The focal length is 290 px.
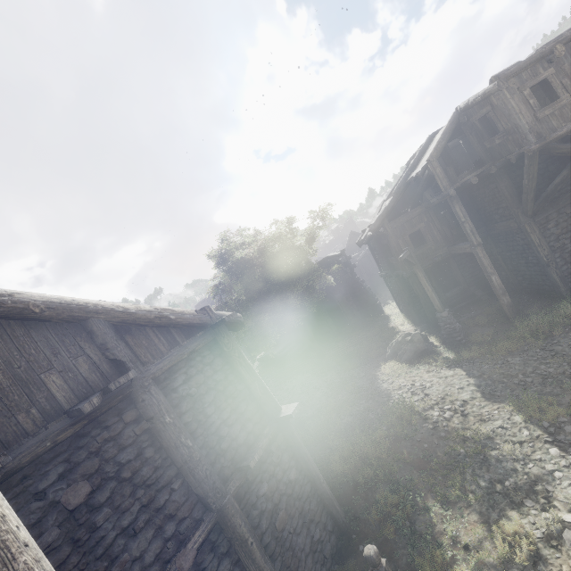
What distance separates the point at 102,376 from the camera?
5098 mm

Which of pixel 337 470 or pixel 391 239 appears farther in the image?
pixel 391 239

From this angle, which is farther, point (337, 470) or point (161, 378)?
point (337, 470)

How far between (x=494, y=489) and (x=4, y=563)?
8947 mm

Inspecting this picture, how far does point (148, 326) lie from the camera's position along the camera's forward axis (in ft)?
20.2

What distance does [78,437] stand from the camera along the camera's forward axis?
449cm

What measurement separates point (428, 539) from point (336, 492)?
274 cm

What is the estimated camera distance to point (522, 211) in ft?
41.8

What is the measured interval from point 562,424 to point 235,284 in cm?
1385

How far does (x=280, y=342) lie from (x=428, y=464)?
21288 millimetres

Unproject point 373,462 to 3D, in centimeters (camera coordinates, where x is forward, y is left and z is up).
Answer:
(868, -267, -538)

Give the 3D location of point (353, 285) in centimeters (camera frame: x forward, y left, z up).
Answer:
(2673, -639, -4)

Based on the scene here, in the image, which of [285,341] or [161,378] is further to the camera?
[285,341]

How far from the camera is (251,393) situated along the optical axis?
24.1 feet

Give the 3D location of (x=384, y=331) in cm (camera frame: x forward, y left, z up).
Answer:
(2012, -695, -324)

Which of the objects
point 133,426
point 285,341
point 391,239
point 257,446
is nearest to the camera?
point 133,426

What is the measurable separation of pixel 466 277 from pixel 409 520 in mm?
14867

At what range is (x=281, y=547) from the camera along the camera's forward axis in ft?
19.9

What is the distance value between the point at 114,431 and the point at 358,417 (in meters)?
9.31

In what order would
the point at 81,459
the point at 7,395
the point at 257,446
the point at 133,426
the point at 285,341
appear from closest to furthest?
the point at 7,395
the point at 81,459
the point at 133,426
the point at 257,446
the point at 285,341

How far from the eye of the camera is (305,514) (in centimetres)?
698

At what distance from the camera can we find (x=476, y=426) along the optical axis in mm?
8539

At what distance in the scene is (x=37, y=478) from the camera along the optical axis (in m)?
3.98
